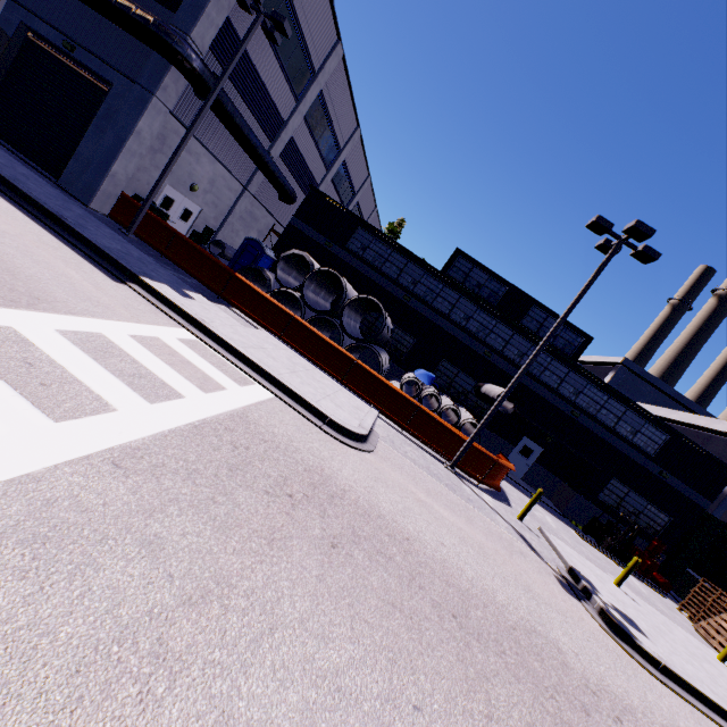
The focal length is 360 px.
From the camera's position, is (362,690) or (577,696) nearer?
(362,690)

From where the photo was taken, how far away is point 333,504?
5.89 meters

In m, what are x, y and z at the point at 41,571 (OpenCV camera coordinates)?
(-2.23, 1.44, 2.52)

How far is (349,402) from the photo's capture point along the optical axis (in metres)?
12.0

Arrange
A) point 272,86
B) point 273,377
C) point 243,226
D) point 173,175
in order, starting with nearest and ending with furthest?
point 273,377
point 173,175
point 272,86
point 243,226

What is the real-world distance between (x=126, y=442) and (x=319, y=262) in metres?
20.3

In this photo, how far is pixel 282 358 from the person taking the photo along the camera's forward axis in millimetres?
11625

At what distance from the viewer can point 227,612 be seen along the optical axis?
3.11 m

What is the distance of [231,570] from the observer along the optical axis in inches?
138

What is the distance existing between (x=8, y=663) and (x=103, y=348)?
15.4 ft

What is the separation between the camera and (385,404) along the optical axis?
13.9 meters

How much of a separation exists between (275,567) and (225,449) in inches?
80.1

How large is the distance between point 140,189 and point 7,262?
39.8 ft

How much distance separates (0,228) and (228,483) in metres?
7.62

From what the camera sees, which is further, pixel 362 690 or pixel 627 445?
pixel 627 445

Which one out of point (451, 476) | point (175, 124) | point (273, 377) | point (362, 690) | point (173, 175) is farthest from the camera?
point (173, 175)

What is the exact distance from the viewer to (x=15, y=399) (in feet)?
12.2

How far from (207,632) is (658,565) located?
2564cm

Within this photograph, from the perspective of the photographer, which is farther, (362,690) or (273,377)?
(273,377)

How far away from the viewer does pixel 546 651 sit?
19.7 ft

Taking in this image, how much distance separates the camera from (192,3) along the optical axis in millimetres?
13695

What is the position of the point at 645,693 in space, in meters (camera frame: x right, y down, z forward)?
(5.40, 6.31, 6.95)

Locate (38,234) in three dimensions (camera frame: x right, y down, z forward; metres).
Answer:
(-7.62, -3.02, 8.52)
